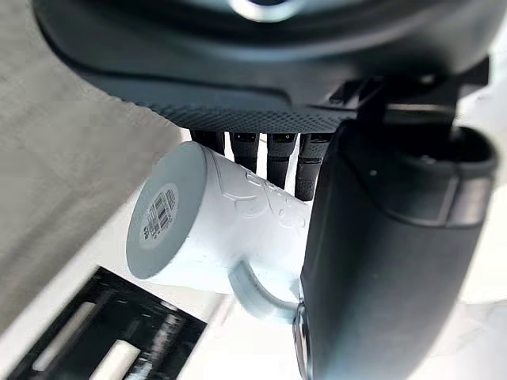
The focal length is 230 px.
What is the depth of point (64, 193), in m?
0.88
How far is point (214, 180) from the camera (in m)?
0.09
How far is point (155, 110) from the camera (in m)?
0.07
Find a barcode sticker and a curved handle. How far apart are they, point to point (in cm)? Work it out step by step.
Barcode sticker: at (159, 218), depth ≈ 10.5 cm
Curved handle: at (257, 301), depth ≈ 9.3 cm
Offset across the image ≈ 5.4 cm
Depth offset = 10.5 - 9.3 = 1.2 cm
Straight-line distance = √(offset across the image² + depth offset²) = √(5.4² + 1.2²) = 5.5 cm
